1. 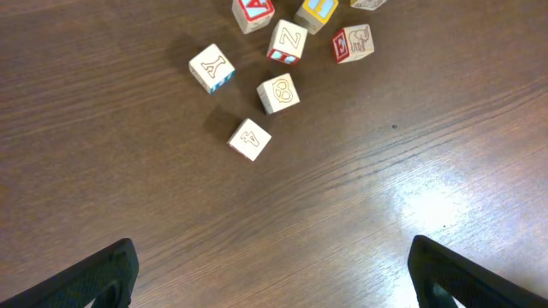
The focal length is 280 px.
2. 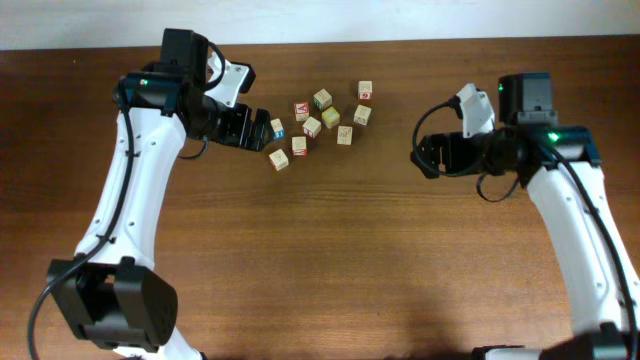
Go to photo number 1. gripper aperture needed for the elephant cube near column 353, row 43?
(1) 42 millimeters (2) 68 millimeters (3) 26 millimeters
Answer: 1
